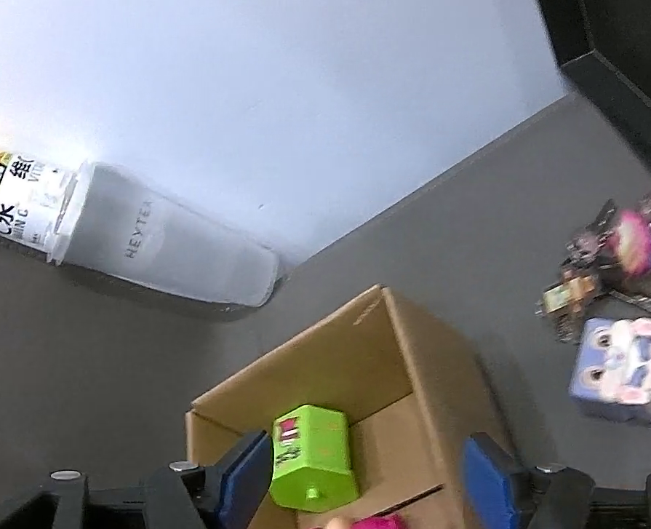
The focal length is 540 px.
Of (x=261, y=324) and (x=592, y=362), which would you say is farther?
(x=261, y=324)

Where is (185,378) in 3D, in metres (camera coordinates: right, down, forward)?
(-0.114, 0.089, 0.415)

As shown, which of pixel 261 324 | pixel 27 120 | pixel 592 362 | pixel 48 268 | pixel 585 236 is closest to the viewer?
pixel 592 362

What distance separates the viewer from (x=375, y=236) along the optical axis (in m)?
0.439

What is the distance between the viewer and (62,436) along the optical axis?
317 millimetres

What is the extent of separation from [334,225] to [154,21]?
244mm

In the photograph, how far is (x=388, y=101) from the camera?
40.0 centimetres

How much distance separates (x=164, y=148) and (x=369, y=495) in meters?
0.289

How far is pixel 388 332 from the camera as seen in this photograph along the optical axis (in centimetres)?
29.7

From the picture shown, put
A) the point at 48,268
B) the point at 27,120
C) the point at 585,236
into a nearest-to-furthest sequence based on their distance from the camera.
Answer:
the point at 585,236 < the point at 27,120 < the point at 48,268

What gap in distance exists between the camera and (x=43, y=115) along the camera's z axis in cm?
34.8

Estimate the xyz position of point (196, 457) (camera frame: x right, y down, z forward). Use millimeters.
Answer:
(-78, 112, 296)

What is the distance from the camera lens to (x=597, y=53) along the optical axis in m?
0.368

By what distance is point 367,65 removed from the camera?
14.70 inches

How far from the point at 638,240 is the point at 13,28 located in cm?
42.5

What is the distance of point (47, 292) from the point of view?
373 mm

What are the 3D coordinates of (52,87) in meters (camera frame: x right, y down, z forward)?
(-0.196, -0.130, 0.335)

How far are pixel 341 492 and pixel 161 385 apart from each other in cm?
16.9

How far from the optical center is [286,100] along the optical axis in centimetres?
38.5

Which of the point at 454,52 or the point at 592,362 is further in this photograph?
the point at 454,52

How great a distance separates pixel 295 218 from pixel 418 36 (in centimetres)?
19.2

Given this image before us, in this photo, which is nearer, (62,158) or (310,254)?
(62,158)

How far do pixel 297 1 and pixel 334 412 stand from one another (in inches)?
10.71
